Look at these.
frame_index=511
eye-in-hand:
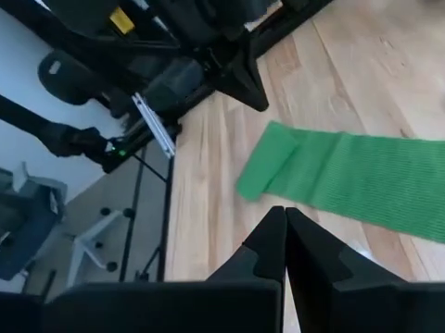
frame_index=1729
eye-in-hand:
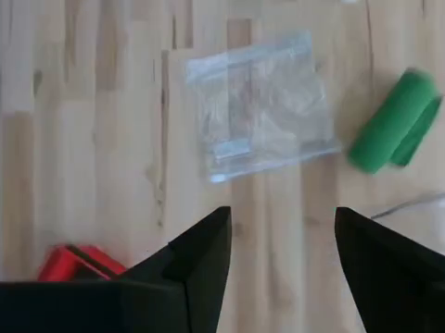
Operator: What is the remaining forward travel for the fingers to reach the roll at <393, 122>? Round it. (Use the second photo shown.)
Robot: 9 inches
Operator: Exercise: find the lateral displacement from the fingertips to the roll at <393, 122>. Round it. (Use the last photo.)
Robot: 6 inches right
